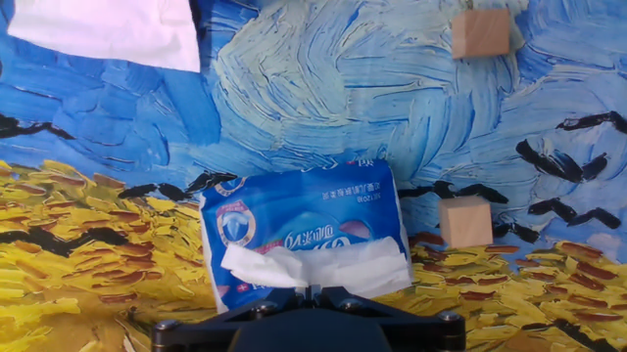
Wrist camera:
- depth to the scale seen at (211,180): Can't see any scale.
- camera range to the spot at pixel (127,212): 34.6 centimetres.
